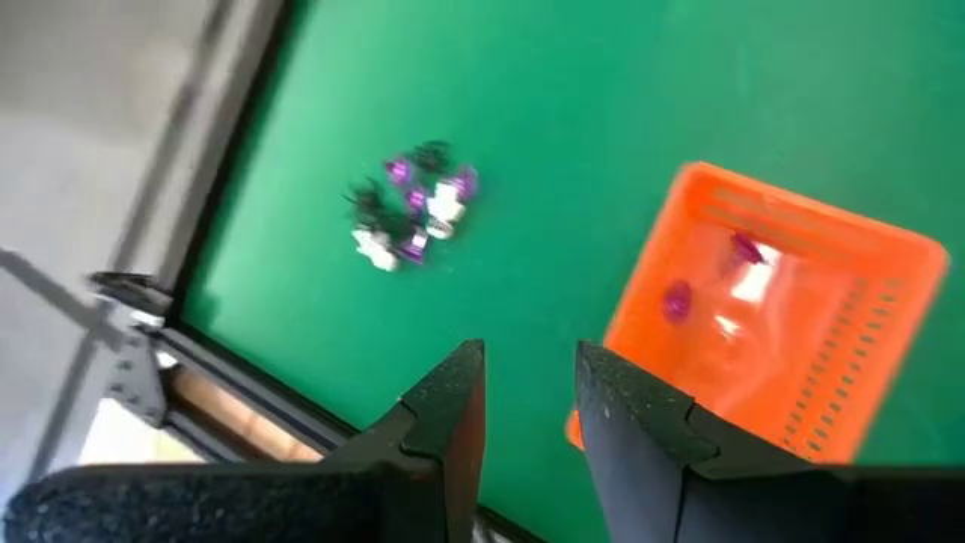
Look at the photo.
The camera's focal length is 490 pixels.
Determine whether the gripper fingers lie to the left or right of the orange tray at [781, 353] in image coordinates. left
Without touching the camera, which way should the small purple trinket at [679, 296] be moved sideways so that it's centred horizontally in the frame? left
Would advancing the gripper 12 centimeters along its pointing direction carry the fingertips beyond the point level with the small purple trinket? Yes or no? no
